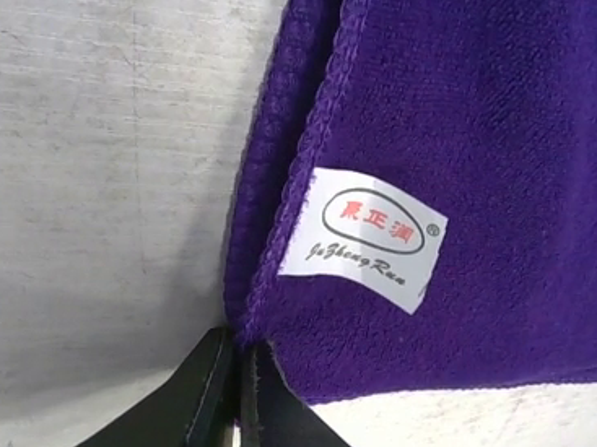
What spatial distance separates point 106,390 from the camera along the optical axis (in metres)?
0.14

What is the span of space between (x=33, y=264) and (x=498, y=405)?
17.8 cm

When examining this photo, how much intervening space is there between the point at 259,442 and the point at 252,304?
0.198ft

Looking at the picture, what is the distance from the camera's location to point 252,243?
0.13 metres

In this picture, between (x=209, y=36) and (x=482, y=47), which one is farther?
(x=482, y=47)

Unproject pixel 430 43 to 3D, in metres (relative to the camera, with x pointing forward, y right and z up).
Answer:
(0.128, 0.025, 0.035)

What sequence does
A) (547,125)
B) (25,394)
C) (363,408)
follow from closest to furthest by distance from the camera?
1. (25,394)
2. (547,125)
3. (363,408)

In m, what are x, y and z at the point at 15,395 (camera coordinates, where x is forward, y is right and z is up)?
(0.130, -0.060, -0.036)

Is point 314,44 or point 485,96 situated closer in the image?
point 314,44

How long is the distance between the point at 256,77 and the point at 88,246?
0.04 metres

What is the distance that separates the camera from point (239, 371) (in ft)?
0.38

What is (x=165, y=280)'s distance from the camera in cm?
13.2

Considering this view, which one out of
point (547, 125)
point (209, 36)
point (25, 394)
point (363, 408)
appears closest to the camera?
point (209, 36)

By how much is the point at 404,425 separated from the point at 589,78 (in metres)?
0.12

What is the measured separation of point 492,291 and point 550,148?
0.138 ft

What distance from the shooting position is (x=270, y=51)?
11.5cm

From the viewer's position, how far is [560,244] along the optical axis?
0.18 m

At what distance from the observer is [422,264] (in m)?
0.16

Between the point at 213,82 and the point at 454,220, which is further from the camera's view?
the point at 454,220

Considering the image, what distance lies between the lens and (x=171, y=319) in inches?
5.44

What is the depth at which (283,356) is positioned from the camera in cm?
15.3

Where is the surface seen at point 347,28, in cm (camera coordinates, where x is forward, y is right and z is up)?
(11.8, 0.9, 3.5)

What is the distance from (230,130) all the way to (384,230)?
4.6 cm
